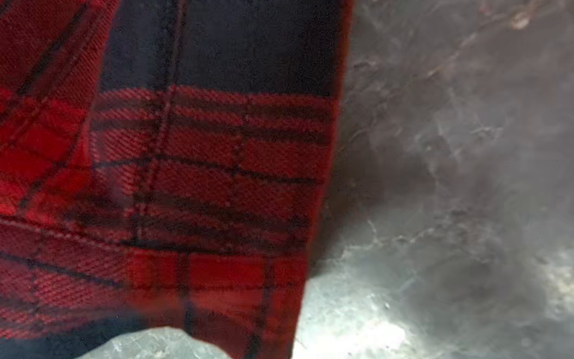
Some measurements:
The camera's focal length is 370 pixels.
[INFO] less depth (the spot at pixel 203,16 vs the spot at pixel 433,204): The spot at pixel 203,16.
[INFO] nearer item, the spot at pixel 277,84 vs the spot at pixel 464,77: The spot at pixel 277,84.
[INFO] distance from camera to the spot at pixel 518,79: 11 centimeters.
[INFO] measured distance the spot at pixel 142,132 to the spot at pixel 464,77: 9 centimeters.
